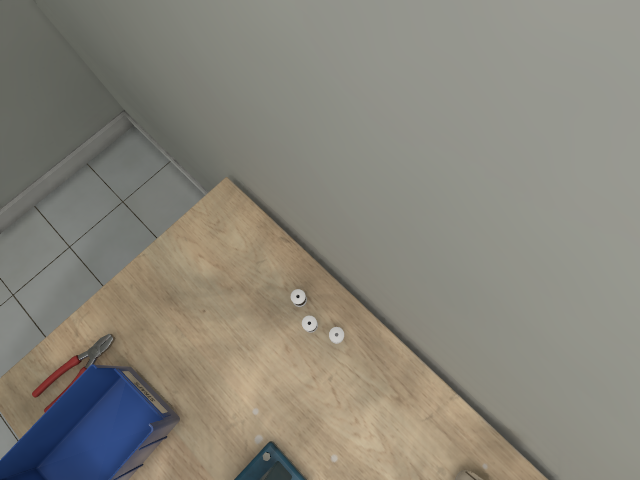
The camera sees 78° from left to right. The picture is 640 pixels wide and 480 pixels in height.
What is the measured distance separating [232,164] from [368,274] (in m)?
0.366

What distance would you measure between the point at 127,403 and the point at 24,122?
1377mm

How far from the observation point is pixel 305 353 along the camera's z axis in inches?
29.74

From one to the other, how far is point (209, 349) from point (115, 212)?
1.322m

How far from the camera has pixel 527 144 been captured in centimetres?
18.1

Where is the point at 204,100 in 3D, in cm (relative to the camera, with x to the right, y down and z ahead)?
(-16.6, -20.0, 57.2)

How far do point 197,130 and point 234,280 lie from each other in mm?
310

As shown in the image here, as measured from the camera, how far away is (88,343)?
0.776 metres

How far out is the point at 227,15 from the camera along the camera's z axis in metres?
0.313

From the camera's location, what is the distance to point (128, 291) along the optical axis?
0.804 metres

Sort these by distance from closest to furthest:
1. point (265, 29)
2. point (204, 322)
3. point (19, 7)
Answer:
point (265, 29) < point (204, 322) < point (19, 7)

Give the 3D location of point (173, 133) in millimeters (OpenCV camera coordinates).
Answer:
(-416, -302, 1130)

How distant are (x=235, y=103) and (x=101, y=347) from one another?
1.853ft

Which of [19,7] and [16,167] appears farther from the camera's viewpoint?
[16,167]

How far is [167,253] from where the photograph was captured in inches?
32.48

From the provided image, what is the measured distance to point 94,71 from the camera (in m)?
1.550

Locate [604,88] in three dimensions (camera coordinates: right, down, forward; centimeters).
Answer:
(9.7, -5.2, 13.6)

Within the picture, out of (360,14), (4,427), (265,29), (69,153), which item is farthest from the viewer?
(69,153)

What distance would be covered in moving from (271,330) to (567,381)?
1.733 feet

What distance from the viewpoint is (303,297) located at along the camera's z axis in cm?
74.4

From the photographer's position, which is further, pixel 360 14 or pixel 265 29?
pixel 265 29

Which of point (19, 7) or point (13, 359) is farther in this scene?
point (13, 359)

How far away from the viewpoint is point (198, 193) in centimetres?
183.2
